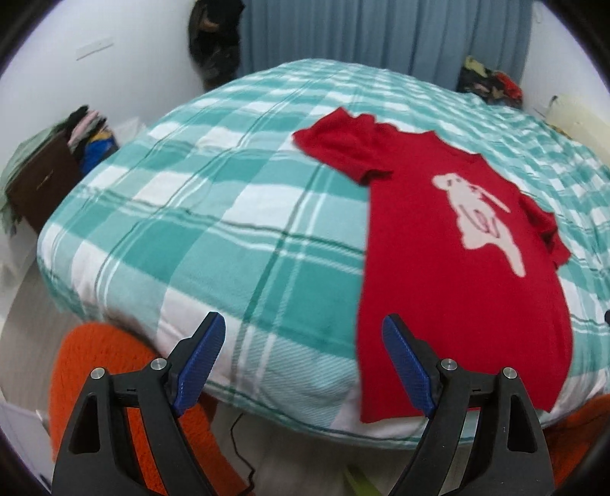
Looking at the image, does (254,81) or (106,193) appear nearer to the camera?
(106,193)

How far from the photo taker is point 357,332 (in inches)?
6.38

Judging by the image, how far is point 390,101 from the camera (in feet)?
1.852

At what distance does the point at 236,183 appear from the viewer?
0.936ft

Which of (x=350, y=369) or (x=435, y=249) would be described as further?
(x=435, y=249)

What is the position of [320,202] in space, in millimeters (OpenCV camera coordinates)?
(19, -54, 253)

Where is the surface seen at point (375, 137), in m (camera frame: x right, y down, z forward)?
(0.124, -0.193, 0.352)

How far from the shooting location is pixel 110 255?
18.9cm

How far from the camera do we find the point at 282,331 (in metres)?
0.162

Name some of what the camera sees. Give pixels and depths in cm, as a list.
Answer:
- teal plaid bed [214,214]: 24.2 cm

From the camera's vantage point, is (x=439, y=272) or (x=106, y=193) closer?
(x=439, y=272)

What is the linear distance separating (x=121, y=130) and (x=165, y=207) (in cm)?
169.6

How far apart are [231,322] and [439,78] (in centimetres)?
242.6

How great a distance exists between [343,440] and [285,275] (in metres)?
0.165

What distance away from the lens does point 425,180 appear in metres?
0.294

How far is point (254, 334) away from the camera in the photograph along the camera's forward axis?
0.526 ft

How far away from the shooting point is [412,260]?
19.9 cm

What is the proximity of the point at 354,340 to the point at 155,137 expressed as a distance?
1.722 ft
